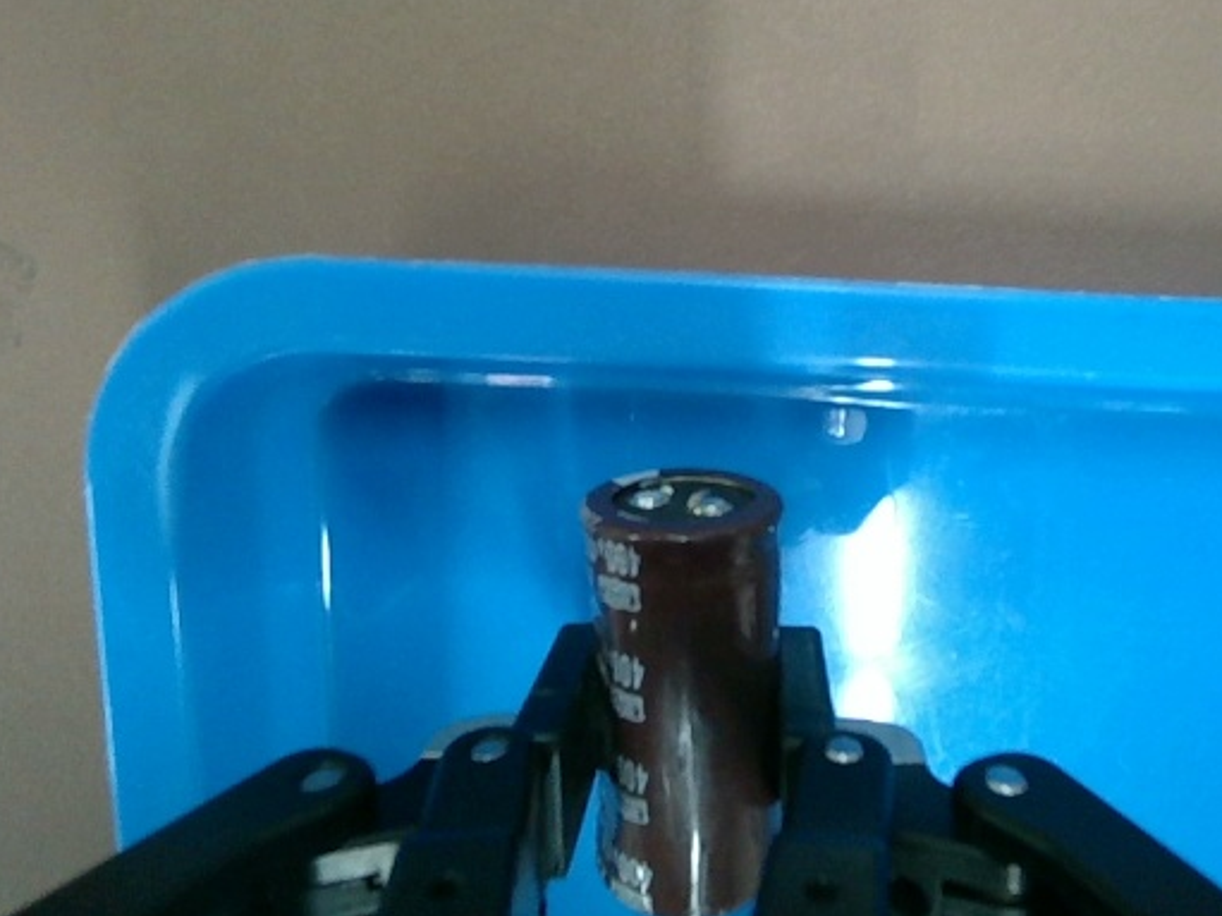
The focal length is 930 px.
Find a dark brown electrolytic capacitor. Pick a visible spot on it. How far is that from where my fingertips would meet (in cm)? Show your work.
Where the fingertips would meet: pixel (688, 724), depth ≈ 16.4 cm
Dark brown electrolytic capacitor: pixel (677, 582), depth ≈ 12.3 cm
Forward = object depth - fingertip depth = 12.3 - 16.4 = -4.1 cm
Right of the fingertips ≈ 0.1 cm
Down from the fingertips ≈ -3.5 cm
Total distance = √(forward² + right² + down²) = √((-4.1)² + 0.1² + (-3.5)²) = 5.4 cm
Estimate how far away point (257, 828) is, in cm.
10.2
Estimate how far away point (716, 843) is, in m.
0.132
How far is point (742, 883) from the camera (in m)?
0.135
